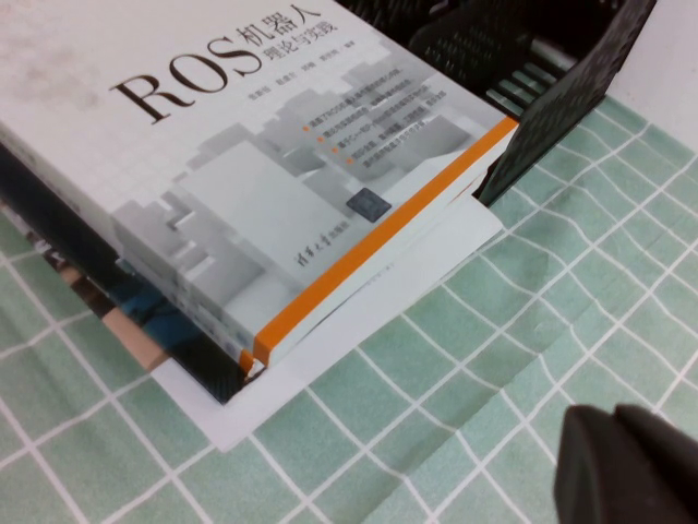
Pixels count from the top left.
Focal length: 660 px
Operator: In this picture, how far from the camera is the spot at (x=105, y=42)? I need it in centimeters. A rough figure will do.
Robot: 31
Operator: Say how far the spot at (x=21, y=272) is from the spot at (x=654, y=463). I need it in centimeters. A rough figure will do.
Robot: 33
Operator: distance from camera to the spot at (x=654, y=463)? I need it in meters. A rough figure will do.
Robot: 0.09
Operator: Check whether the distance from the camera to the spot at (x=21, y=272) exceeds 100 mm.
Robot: Yes
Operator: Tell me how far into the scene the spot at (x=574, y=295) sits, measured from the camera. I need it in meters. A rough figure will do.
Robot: 0.43
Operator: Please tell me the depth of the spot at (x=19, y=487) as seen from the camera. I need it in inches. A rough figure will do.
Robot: 11
